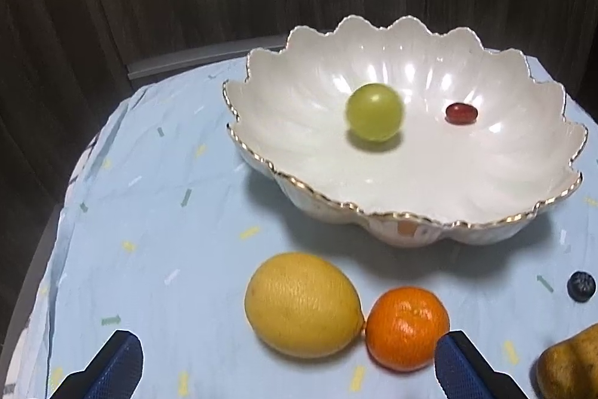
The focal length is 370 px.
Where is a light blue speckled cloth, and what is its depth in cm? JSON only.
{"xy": [168, 225], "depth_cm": 26.8}
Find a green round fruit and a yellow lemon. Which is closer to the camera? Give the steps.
Green round fruit: at (374, 109), depth ≈ 26.2 cm
Yellow lemon: at (304, 308), depth ≈ 16.9 cm
Compare the depths: 16.9 < 26.2
Closer: yellow lemon
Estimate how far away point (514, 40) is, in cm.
57.8
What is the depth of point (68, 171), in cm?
82.7
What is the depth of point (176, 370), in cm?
19.7
